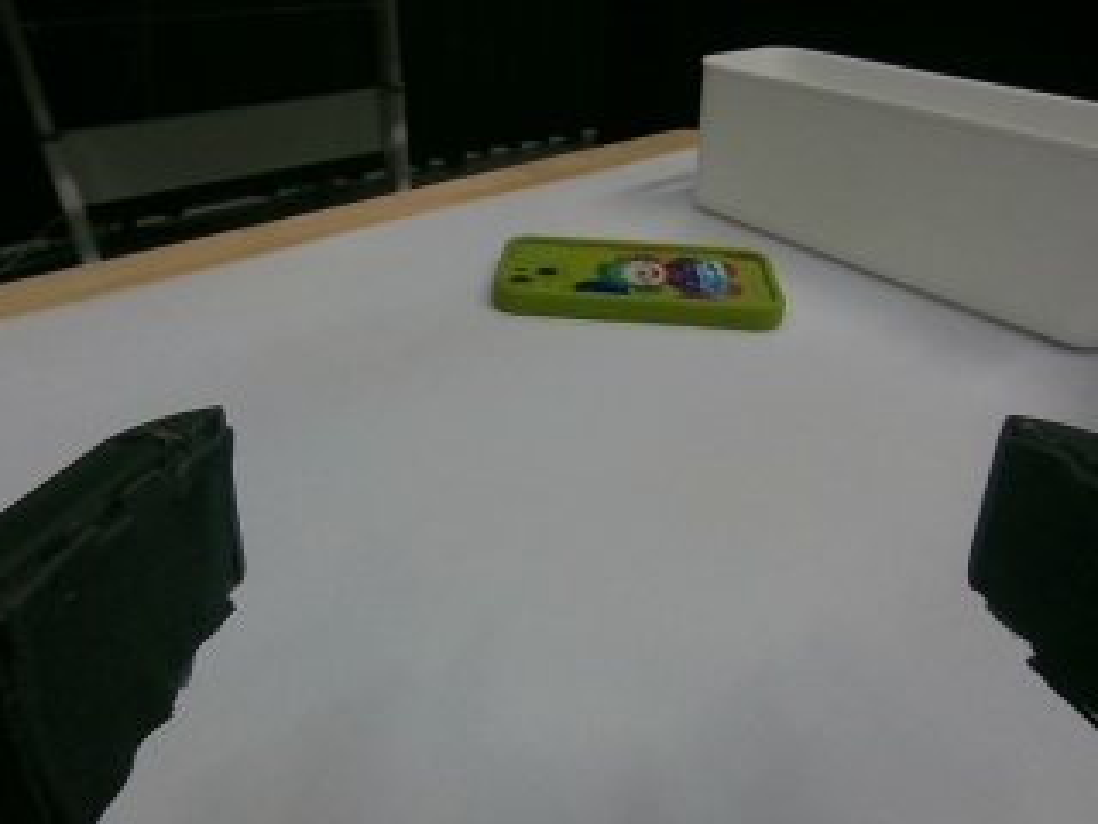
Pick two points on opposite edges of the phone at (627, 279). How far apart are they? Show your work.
Actual span ~ 15.0 cm
Edges: (497, 271), (781, 290)
Span in the image = sqrt((781 - 497)**2 + (290 - 271)**2) = 285 px
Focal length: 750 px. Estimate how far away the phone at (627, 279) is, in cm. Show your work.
Depth = focal length * actual span / span in the image = 750 * 15.0 / 285 = 39.5 cm
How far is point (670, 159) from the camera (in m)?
0.614
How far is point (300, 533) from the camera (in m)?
0.251
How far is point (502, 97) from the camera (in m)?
2.522
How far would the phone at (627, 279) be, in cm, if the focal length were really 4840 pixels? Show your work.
Depth = focal length * actual span / span in the image = 4840 * 15.0 / 285 = 254.7 cm
